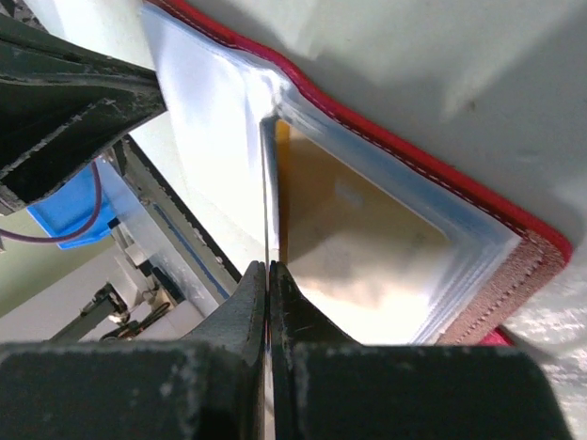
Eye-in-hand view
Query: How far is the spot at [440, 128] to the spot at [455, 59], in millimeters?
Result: approx. 15 mm
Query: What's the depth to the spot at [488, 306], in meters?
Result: approx. 0.103 m
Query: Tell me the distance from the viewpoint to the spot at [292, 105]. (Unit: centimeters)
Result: approx. 11.3 cm
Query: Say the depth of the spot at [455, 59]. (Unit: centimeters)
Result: approx. 7.5 cm
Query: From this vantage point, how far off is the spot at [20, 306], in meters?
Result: approx. 1.856 m
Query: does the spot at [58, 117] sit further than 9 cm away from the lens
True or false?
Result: true
